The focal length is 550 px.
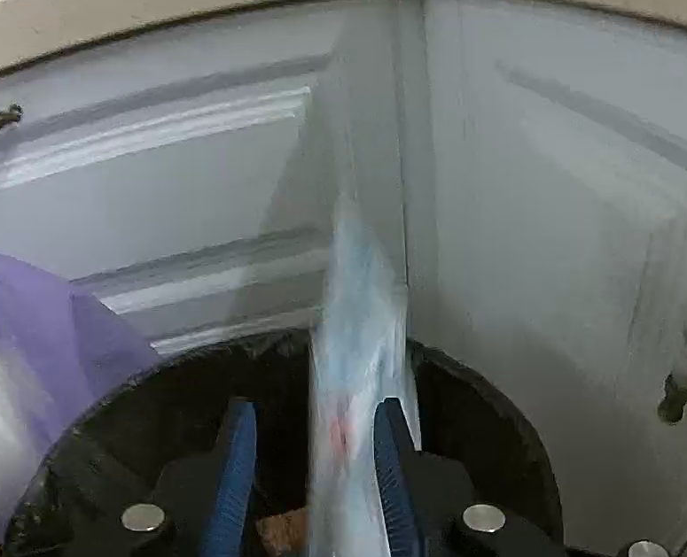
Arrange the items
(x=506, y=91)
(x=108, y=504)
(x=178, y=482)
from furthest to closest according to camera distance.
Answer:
(x=506, y=91) > (x=108, y=504) > (x=178, y=482)

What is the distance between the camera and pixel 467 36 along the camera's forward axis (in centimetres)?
39.5

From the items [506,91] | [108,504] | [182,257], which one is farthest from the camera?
[182,257]

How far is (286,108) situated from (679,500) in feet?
1.424

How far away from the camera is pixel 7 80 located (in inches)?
15.07

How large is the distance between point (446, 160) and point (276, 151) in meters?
0.162

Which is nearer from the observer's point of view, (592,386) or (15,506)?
(15,506)

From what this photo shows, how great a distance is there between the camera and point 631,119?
243 millimetres

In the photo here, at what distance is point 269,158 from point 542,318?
0.920 ft

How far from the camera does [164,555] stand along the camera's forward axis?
0.069 meters

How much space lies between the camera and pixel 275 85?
0.462 metres

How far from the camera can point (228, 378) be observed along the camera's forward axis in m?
0.343

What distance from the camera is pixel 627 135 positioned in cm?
25.1

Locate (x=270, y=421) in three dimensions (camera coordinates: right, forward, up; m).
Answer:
(-0.049, 0.359, -0.097)

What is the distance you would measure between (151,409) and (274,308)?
0.271 metres

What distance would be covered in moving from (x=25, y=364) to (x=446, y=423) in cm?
28.1

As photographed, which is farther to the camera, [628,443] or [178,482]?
[628,443]

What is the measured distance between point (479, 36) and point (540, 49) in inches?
3.42

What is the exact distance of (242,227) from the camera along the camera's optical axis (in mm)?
526

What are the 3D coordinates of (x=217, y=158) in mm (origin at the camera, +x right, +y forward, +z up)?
(-114, 483, 110)

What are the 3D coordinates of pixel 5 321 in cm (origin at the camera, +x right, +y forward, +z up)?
(-23.5, 32.9, -3.0)

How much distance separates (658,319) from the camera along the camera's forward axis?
0.846 ft
